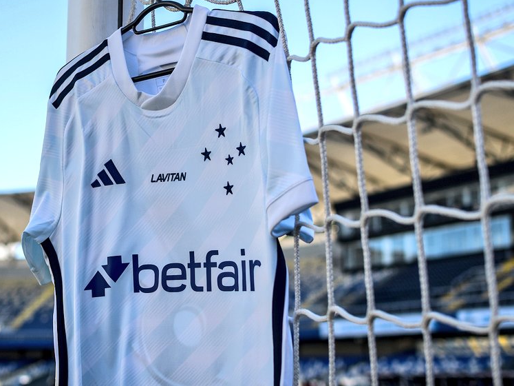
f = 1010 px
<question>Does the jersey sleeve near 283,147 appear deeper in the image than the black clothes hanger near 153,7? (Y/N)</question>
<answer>N</answer>
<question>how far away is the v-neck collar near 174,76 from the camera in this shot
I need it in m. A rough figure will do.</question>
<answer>1.7</answer>
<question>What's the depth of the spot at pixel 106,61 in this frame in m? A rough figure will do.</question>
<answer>1.8</answer>
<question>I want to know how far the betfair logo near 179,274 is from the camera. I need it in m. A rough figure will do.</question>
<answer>1.7</answer>
